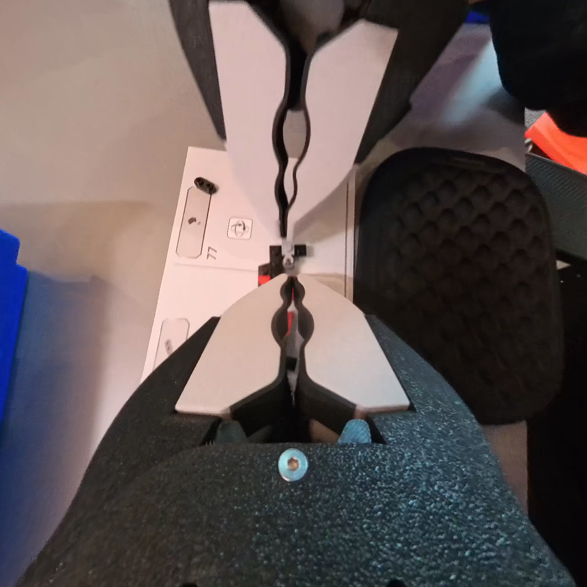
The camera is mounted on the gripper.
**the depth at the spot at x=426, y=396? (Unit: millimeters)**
About 66 mm.

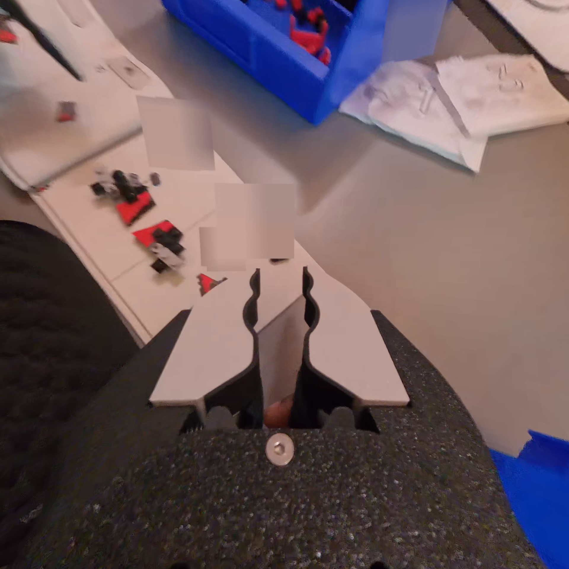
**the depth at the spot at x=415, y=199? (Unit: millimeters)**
About 204 mm.

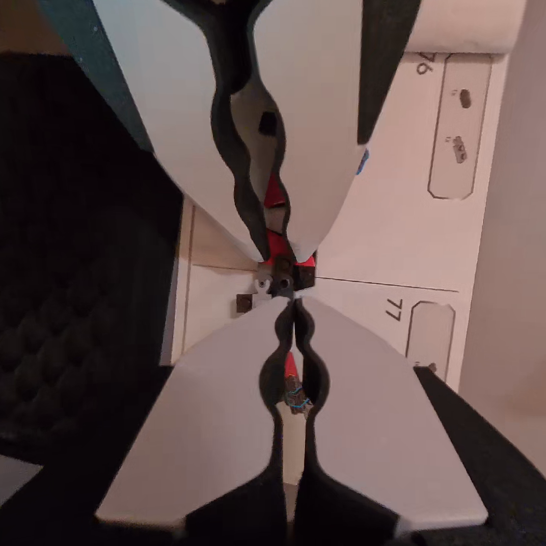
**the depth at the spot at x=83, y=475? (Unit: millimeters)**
About 69 mm.

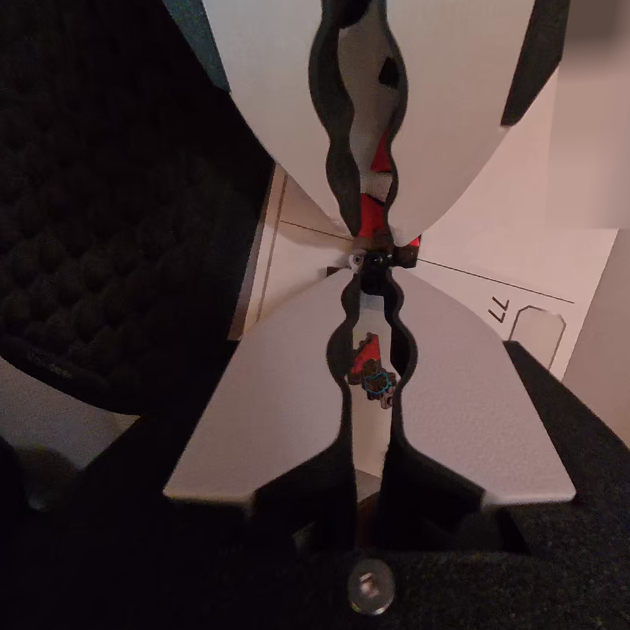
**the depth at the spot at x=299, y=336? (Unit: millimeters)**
About 98 mm.

